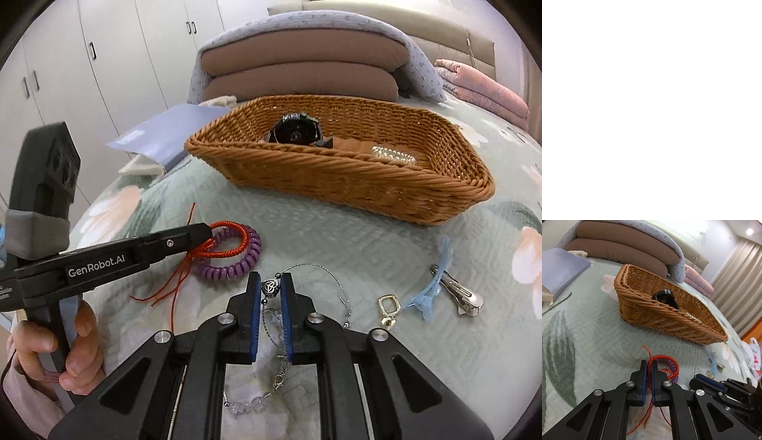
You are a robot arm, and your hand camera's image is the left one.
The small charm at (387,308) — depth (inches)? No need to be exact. 4
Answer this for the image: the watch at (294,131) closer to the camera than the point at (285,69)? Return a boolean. True
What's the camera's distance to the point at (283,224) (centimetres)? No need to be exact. 18
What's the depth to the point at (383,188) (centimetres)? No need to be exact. 13
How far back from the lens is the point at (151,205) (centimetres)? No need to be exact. 24
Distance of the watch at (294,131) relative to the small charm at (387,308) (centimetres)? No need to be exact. 19
